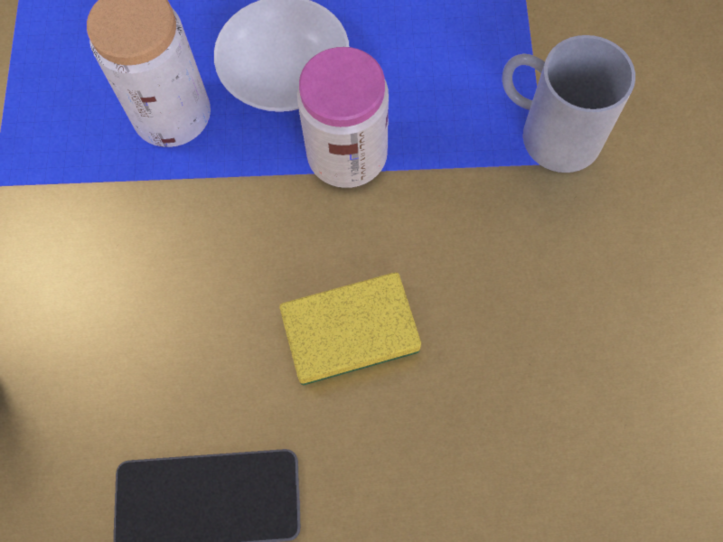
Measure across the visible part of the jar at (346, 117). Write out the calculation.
Actual span ≈ 7.6 cm
Endpoints: (300, 117), (387, 117)
Span in pixels = 387 - 300 = 87 px
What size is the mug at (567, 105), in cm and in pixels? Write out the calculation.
Actual span ≈ 10.5 cm
Endpoints: (526, 119), (633, 84)
Span in pixels = √((633 - 526)² + (119 - 84)²) = 113 px
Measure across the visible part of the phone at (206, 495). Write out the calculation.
Actual span ≈ 15.9 cm
Endpoints: (115, 495), (299, 495)
Span in pixels = 299 - 115 = 184 px
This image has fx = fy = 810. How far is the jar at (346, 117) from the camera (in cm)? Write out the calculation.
Depth = focal length × actual span / span in pixels = 810 × 7.6 / 87 = 70.8 cm
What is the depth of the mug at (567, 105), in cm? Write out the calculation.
Depth = focal length × actual span / span in pixels = 810 × 10.5 / 113 = 75.3 cm
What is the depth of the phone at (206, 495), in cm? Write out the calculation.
Depth = focal length × actual span / span in pixels = 810 × 15.9 / 184 = 70.0 cm
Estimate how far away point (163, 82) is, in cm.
72.0
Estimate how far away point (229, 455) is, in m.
0.71
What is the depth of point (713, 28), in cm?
86.2
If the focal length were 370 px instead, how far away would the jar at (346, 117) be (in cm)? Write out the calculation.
Depth = focal length × actual span / span in pixels = 370 × 7.6 / 87 = 32.3 cm
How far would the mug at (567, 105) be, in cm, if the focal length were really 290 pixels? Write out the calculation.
Depth = focal length × actual span / span in pixels = 290 × 10.5 / 113 = 26.9 cm
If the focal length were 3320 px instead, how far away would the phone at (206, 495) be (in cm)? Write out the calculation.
Depth = focal length × actual span / span in pixels = 3320 × 15.9 / 184 = 286.9 cm
